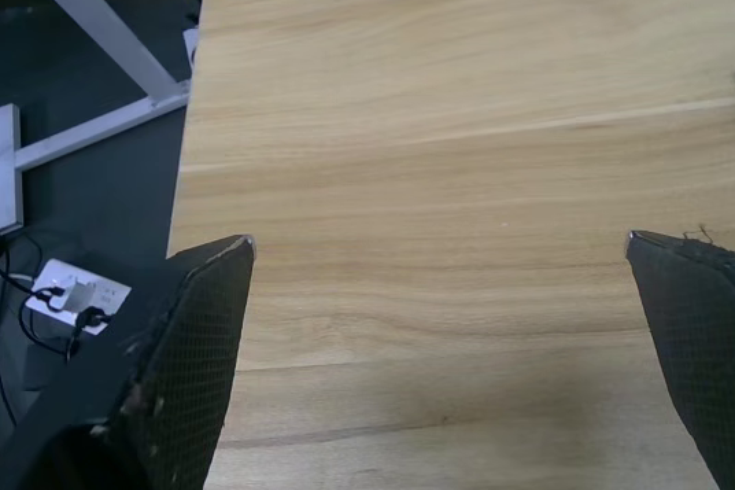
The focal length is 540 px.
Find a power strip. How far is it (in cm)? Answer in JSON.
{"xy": [78, 291], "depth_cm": 90.7}
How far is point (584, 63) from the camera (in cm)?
20.8
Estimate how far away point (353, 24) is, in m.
0.238
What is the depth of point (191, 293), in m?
0.073
